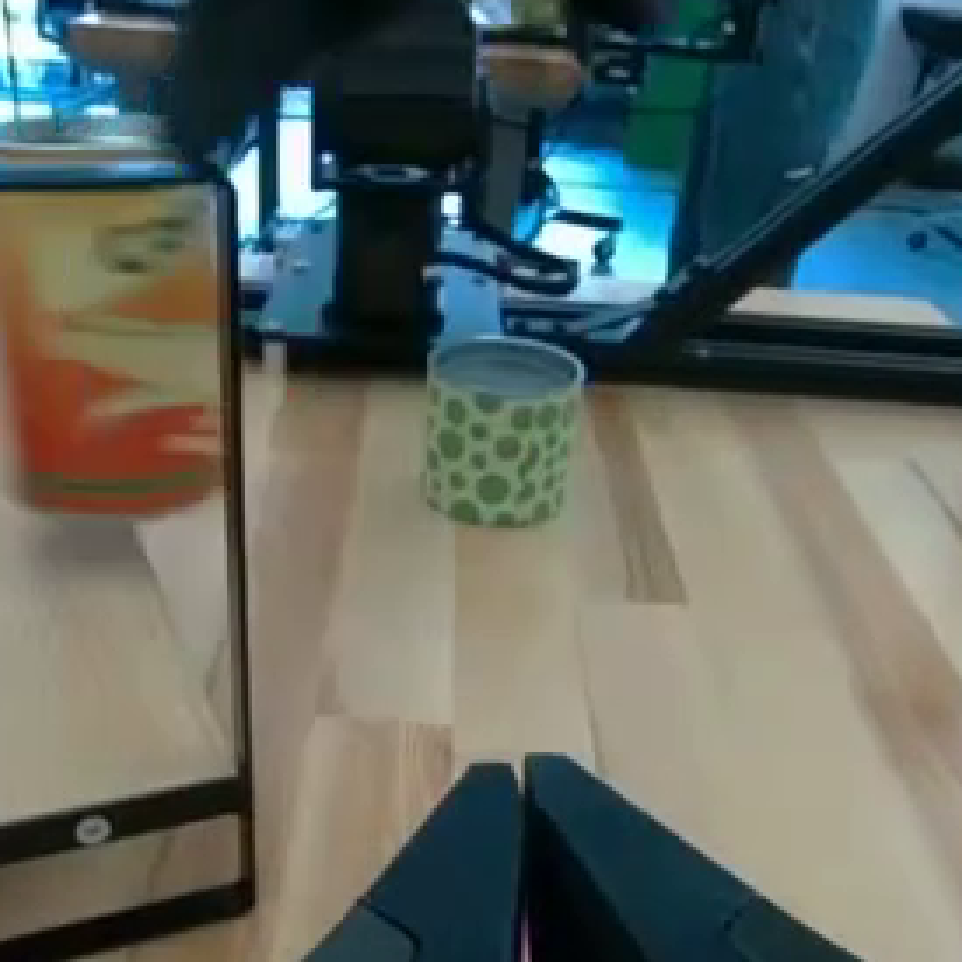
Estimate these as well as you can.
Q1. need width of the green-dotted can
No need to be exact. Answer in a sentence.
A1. My estimate is 6 cm.

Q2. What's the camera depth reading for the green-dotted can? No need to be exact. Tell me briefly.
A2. Roughly 44 cm from the viewpoint.

